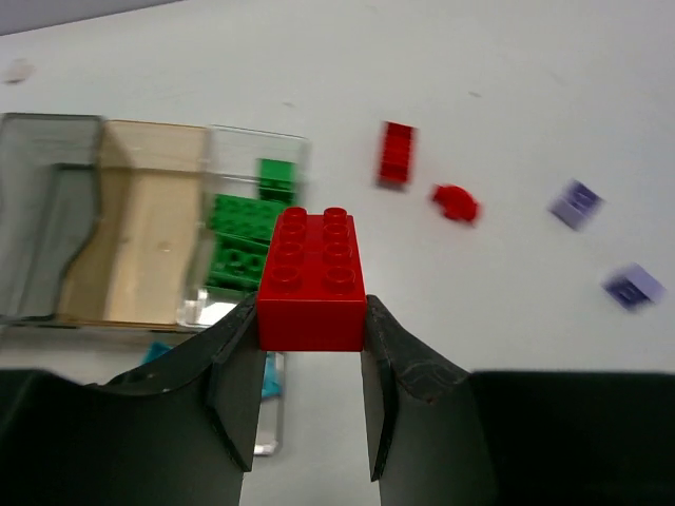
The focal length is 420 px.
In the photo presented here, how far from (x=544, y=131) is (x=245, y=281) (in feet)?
1.20

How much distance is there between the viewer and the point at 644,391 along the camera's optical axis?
0.107 ft

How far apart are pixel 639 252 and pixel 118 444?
495 millimetres

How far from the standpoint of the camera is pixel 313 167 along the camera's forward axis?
403 mm

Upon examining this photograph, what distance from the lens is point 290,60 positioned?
44.4 centimetres

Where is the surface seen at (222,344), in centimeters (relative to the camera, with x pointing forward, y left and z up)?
(9.5, 2.5, -2.0)

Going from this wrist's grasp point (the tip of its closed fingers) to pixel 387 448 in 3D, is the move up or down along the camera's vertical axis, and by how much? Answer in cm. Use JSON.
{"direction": "down", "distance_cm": 2.0}

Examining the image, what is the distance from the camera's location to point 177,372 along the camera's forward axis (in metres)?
0.08

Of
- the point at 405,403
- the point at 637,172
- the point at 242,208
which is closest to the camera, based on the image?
the point at 405,403

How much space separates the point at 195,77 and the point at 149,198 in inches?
5.67

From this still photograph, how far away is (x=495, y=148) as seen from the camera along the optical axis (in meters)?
0.43

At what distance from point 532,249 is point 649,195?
0.524ft

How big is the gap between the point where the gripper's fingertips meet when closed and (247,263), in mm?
177

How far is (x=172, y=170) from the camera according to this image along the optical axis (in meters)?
0.38

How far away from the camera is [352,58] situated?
1.490 ft

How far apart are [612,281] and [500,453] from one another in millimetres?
427

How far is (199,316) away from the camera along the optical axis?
33.6 centimetres

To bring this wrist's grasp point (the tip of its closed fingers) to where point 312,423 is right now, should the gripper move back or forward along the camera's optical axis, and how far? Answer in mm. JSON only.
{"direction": "forward", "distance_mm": 177}

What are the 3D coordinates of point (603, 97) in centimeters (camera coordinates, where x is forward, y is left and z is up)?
(47.6, -31.9, 18.6)

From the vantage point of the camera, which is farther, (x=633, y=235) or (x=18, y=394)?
(x=633, y=235)

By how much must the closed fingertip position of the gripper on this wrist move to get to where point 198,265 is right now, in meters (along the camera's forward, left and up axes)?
(0.171, 0.096, 0.010)

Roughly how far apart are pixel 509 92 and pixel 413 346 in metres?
0.46

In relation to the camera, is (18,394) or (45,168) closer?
(18,394)

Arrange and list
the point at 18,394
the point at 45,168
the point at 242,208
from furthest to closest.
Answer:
the point at 45,168 → the point at 242,208 → the point at 18,394

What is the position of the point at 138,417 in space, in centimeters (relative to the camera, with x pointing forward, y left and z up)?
(4.9, 2.3, -1.9)

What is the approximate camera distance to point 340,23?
0.47 meters

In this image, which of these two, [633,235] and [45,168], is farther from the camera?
[633,235]
